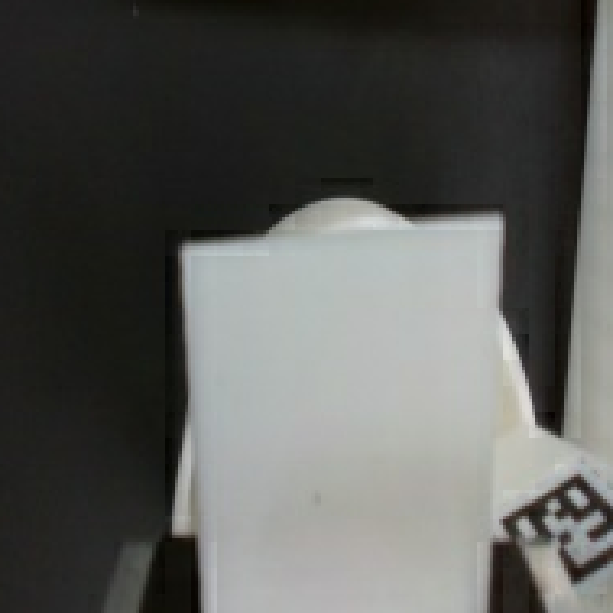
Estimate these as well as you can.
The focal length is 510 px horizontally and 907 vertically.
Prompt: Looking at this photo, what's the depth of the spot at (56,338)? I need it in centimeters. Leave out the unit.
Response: 14.7

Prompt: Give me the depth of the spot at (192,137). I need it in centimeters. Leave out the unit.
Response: 14.8

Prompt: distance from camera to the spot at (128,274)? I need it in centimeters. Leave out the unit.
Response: 14.9

